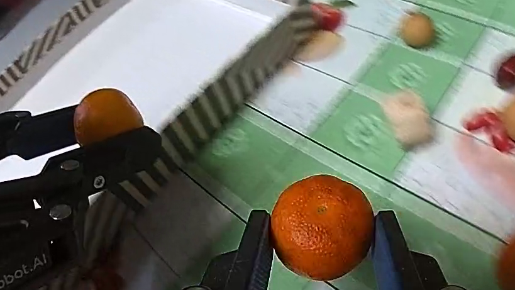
Suppose the image is mirrored top-to-bottom; is the red fruit at [327, 17] then positioned lower in it than the orange at [320, 218]?
Answer: yes
If your eyes travel up the frame, which of the red fruit at [327, 17] or the orange at [320, 218] is the final one they meet?
Answer: the red fruit
Moving straight at a fixed speed, which of the red fruit at [327, 17] or the orange at [320, 218] would take the camera fewer seconds to touch?
Answer: the orange
